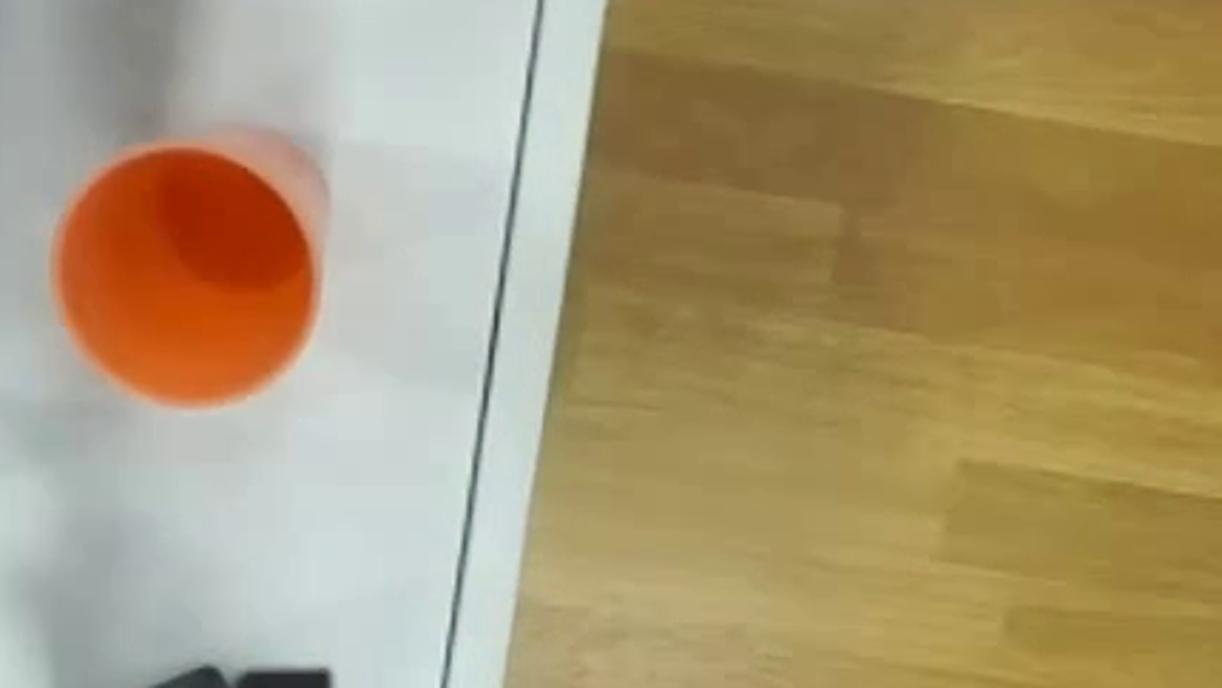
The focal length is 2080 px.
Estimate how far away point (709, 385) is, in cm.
48.3
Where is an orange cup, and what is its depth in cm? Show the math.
Pixel: (186, 248)
Endpoints: (55, 270), (316, 270)
Apparent size = 316 − 55 = 261 px
Real size ≈ 4.3 cm
Distance = focal length × real size ÷ apparent size = 2080 × 4.3 ÷ 261 = 34.3 cm
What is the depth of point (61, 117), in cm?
35.9
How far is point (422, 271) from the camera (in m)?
0.37
